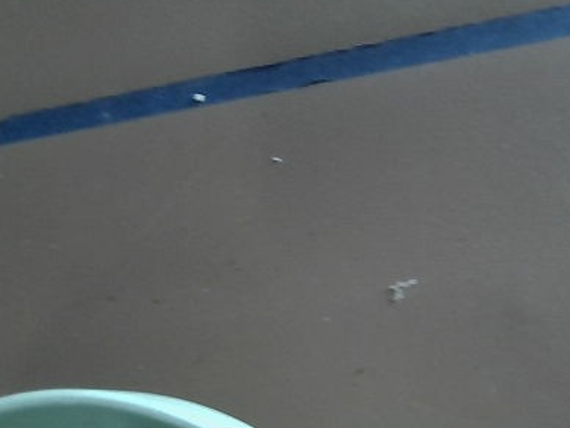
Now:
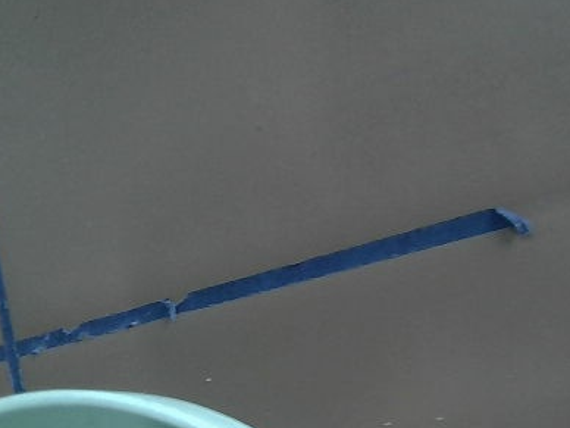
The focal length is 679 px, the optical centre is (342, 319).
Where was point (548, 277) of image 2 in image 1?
out of view
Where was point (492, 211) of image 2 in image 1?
out of view
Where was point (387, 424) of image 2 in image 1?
out of view
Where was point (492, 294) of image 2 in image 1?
out of view
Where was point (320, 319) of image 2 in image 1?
out of view
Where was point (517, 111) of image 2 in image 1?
out of view
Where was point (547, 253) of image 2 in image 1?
out of view
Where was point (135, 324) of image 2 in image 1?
out of view
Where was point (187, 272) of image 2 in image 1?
out of view
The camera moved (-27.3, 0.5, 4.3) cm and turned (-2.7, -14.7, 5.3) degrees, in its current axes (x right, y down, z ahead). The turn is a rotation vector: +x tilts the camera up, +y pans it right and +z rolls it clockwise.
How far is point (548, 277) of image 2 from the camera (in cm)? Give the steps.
Match in image 1: out of view, so can't triangulate
Depth ≈ 28.5 cm
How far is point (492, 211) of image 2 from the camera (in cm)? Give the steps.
Match in image 1: out of view, so can't triangulate
Depth ≈ 29.3 cm
